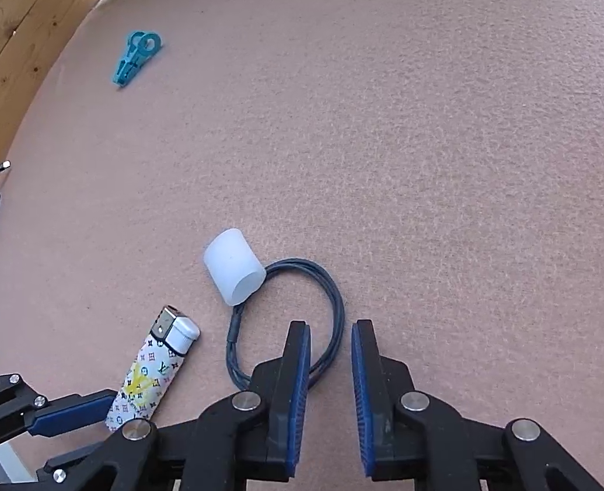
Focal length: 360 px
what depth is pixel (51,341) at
21.3 centimetres
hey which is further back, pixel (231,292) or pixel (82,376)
Pixel (82,376)
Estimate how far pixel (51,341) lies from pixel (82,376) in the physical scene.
5.2 centimetres
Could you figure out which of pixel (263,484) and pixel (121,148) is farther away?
Pixel (121,148)
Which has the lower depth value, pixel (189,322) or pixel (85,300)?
Pixel (189,322)
